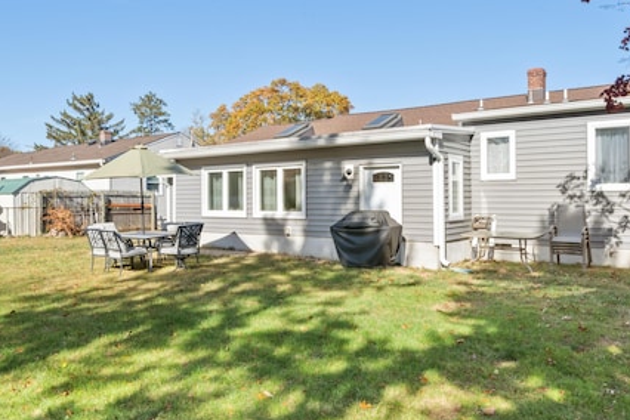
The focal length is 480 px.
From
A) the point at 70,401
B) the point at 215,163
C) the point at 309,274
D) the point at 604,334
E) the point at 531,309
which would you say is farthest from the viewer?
the point at 215,163

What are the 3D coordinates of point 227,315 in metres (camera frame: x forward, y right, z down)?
(5.90, -1.07, 1.29)

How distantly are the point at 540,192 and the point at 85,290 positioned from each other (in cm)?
936

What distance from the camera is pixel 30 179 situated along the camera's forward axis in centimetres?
2219

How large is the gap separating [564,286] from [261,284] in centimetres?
496

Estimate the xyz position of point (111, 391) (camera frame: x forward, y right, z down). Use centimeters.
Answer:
(366, -153, 137)

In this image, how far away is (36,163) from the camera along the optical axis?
32534mm

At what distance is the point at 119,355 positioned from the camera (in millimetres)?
4482

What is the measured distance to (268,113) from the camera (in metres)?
34.3

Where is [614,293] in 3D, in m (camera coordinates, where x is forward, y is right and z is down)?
(7.05, 4.49, 1.25)

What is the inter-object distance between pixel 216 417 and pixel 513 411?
201cm

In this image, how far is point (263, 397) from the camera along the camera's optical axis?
3.52m

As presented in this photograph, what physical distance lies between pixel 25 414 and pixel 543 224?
33.8ft

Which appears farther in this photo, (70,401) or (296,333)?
(296,333)

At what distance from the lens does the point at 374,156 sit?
1084 cm

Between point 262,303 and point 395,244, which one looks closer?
point 262,303

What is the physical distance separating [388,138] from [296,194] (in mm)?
3036

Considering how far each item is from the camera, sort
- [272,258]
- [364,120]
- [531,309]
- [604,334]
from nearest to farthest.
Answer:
[604,334], [531,309], [272,258], [364,120]

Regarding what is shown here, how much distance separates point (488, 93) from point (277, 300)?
13.3m

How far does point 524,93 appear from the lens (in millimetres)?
14921

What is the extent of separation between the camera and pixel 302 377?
3881 mm

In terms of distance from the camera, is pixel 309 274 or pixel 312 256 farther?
pixel 312 256

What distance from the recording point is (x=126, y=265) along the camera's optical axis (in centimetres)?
1076
